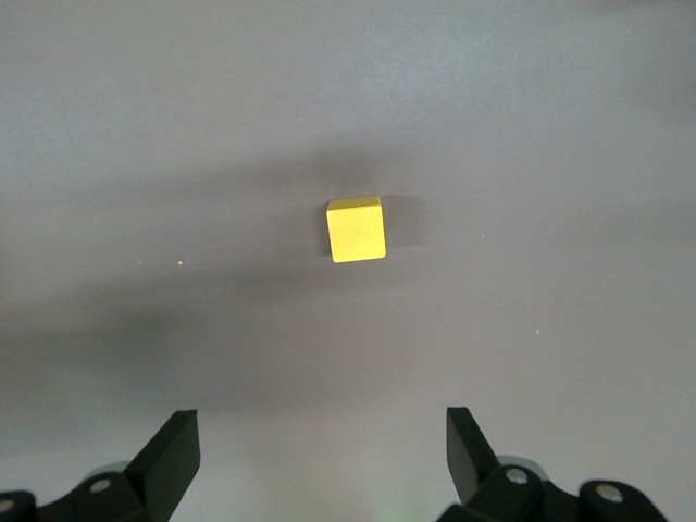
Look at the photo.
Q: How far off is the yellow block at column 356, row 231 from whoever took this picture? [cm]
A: 38.3 centimetres.
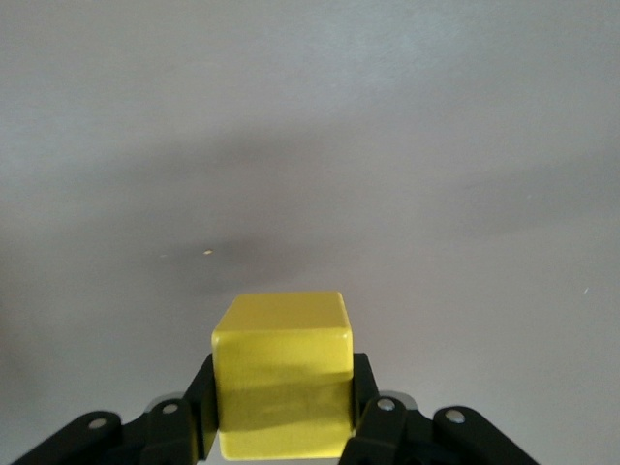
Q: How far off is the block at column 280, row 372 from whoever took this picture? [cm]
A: 13.0 centimetres.
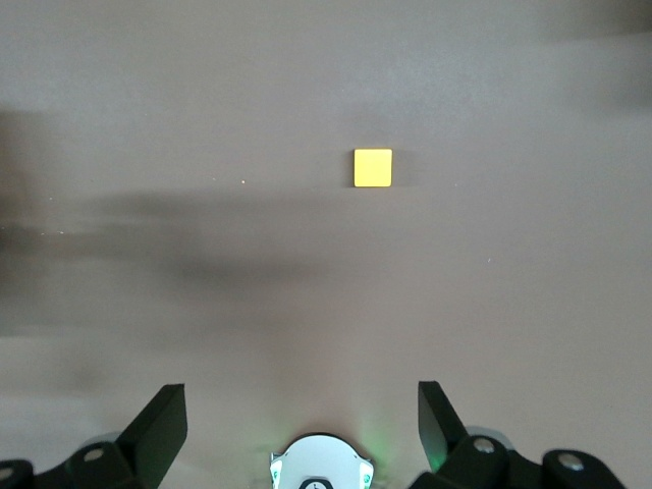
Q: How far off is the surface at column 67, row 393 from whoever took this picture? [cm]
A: 72.1 centimetres.
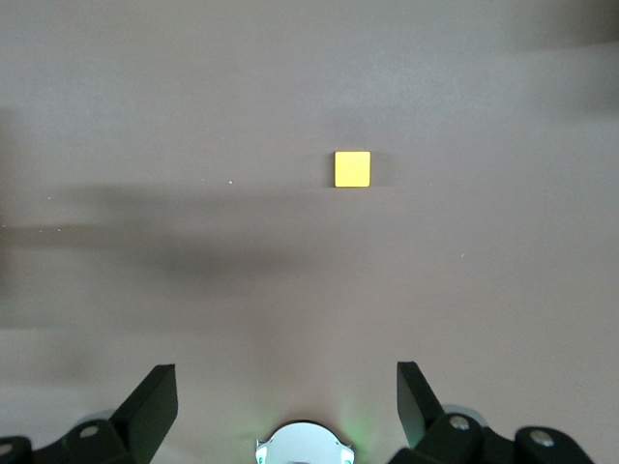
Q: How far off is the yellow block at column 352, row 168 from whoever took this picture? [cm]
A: 54.2 centimetres.
